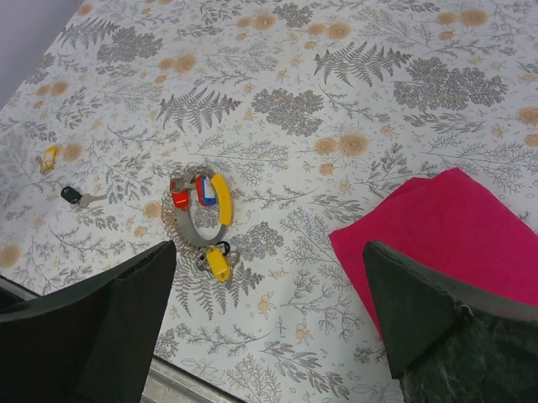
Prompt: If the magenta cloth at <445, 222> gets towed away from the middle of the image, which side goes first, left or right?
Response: Right

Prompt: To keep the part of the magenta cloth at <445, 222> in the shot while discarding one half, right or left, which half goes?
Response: Left

